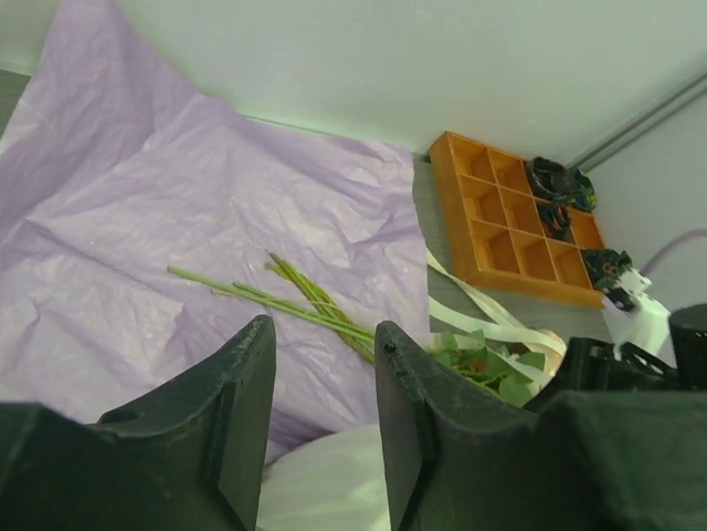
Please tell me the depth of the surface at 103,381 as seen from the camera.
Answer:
around 40.7cm
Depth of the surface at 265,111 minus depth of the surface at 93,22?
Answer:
around 21.6cm
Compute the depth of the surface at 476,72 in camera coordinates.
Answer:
around 69.3cm
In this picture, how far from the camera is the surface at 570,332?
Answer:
around 80.8cm
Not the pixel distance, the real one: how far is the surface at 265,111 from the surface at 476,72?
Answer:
around 30.7cm
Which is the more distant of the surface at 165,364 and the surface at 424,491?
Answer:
the surface at 165,364
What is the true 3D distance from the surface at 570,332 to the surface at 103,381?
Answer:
around 70.6cm
